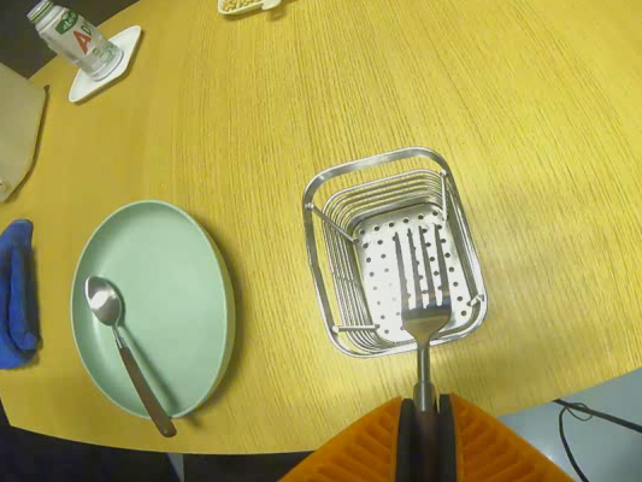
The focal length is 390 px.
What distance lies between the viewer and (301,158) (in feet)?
1.04

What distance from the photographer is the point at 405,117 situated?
0.29 m

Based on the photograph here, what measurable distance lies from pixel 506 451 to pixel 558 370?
0.15 m

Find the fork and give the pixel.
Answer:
(423, 319)

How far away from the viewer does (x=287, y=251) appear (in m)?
0.30

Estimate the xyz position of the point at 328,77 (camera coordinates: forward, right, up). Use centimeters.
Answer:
(33.1, -0.2, 17.1)

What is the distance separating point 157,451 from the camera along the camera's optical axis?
29.8 centimetres

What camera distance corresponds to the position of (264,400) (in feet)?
0.90

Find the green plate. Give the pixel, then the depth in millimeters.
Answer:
[178,281], 320 millimeters

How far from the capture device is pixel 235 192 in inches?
12.94

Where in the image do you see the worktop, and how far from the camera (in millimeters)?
(588, 112), 241 millimeters

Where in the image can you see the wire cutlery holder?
[323, 251]

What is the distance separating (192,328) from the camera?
30.6 centimetres

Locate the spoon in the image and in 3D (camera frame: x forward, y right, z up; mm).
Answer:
[124,344], at (321, -194, -107)

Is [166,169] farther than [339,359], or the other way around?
[166,169]

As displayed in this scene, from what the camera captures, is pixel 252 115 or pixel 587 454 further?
pixel 587 454

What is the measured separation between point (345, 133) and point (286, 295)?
155 mm

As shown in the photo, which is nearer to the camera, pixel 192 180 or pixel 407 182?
pixel 407 182

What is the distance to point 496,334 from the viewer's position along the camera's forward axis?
0.745 ft

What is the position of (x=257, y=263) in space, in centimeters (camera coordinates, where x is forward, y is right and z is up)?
(30.4, -5.1, -2.0)

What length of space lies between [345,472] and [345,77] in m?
0.34

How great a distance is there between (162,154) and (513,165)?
0.33 metres
